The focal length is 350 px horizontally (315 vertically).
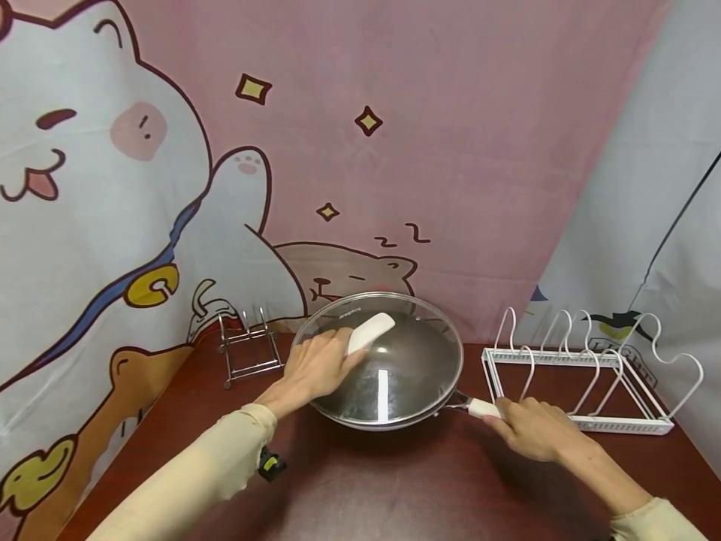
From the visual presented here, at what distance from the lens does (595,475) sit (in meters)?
0.393

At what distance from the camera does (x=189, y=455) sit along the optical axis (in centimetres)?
39.2

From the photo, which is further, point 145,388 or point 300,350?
point 145,388

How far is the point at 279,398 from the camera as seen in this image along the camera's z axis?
18.40 inches

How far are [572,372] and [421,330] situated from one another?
1.228 ft

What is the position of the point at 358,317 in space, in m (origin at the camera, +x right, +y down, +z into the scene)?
(-0.003, 0.112, 0.770)

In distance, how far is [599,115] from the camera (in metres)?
0.467

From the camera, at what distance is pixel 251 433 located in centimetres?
41.8

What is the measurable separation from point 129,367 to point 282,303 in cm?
29.6

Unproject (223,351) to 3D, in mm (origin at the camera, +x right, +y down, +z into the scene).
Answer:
(-294, 196, 797)

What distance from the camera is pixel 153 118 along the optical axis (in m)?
0.560

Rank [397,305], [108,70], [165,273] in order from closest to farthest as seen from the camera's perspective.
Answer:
[108,70], [165,273], [397,305]

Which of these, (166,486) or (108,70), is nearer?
(166,486)

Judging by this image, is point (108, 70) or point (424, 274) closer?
point (108, 70)

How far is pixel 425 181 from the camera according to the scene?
577 mm

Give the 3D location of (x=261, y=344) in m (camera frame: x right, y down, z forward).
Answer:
(-0.213, 0.178, 0.795)

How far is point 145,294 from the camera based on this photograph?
2.103 ft

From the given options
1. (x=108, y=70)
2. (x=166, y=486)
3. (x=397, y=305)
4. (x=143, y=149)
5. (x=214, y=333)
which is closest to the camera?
(x=166, y=486)

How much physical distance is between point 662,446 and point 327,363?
64.0 cm

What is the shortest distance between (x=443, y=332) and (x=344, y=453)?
32.7 cm

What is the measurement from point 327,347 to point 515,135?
446 millimetres

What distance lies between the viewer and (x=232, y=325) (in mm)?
892

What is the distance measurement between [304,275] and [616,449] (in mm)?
697
